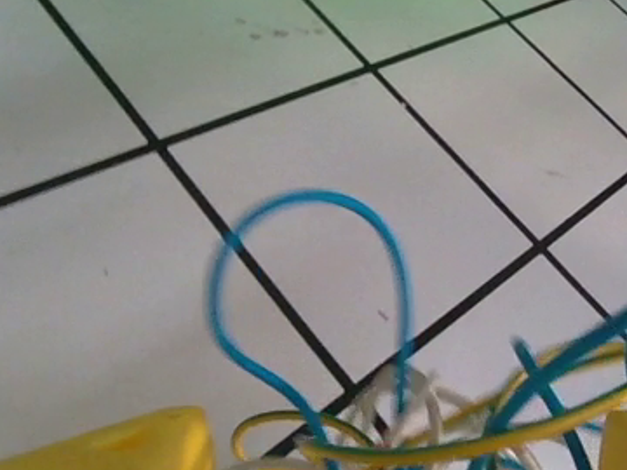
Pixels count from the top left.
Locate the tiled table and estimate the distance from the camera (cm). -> (49,277), 19.2 centimetres
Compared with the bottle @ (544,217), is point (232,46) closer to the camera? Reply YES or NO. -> no bottle in this image
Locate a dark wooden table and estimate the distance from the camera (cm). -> no dark wooden table in this image
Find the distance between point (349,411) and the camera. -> approximately 19.4 centimetres
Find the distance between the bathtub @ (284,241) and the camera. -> bathtub not found
